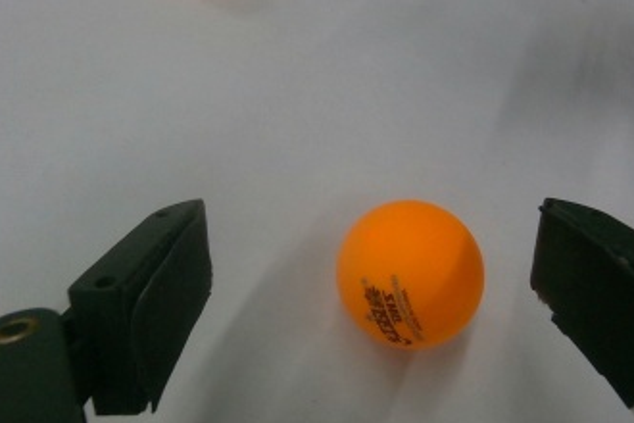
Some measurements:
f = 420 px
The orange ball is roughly 0.038 metres across.
